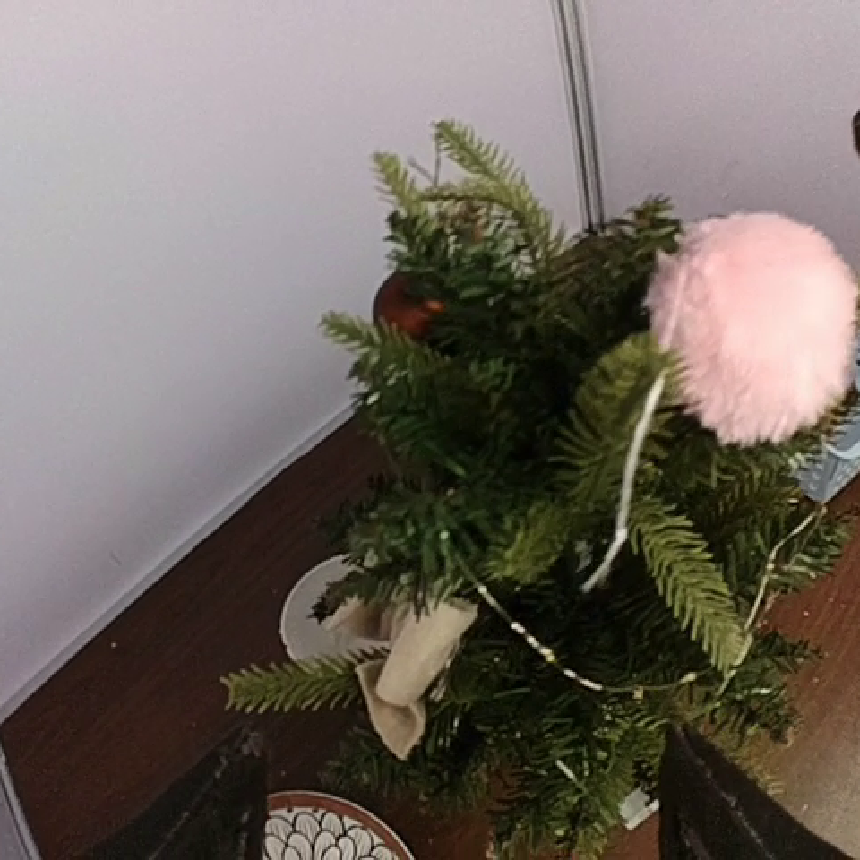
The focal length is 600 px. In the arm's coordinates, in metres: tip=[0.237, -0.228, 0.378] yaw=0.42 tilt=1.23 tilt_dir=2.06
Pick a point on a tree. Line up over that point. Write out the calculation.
Tree: at (504, 412)
Going straight down, the gripper lands at: (531, 846)
Error right in the image ≈ 0.010 m (measured in the arm's xy plane; from this camera angle, the point appears left of the landing spot)
Error up in the image ≈ 0.093 m
Image right, in the arm's axes = (cos(yaw), sin(yaw)) = (cos(0.42), sin(0.42)) = (0.913, 0.408)
Image up, in the arm's axes = (-sin(yaw), cos(yaw)) = (-0.408, 0.913)
Move = error right × image right + error up × image up = 0.010 × (0.913, 0.408) + 0.093 × (-0.408, 0.913) = (-0.029, 0.089) m
Goal = tip + move = (0.237, -0.228) + (-0.029, 0.089) = (0.208, -0.139) m
Distance to move = √((-0.029)² + 0.089²) = 0.094 m
Lined up to begin with (within 0.02 m)? 0.094 ≥ 0.02, so no
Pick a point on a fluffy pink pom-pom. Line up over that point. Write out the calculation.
Fluffy pink pom-pom: at (755, 296)
Going straight down, the gripper lands at: (531, 846)
Error right in the image ≈ 0.070 m
Error up in the image ≈ 0.077 m
Image right, in the arm's axes = (cos(yaw), sin(yaw)) = (cos(0.42), sin(0.42)) = (0.913, 0.408)
Image up, in the arm's axes = (-sin(yaw), cos(yaw)) = (-0.408, 0.913)
Move = error right × image right + error up × image up = 0.070 × (0.913, 0.408) + 0.077 × (-0.408, 0.913) = (0.032, 0.099) m
Goal = tip + move = (0.237, -0.228) + (0.032, 0.099) = (0.269, -0.129) m
Distance to move = √(0.032² + 0.099²) = 0.104 m
Lined up to begin with (within 0.02 m)? 0.104 ≥ 0.02, so no
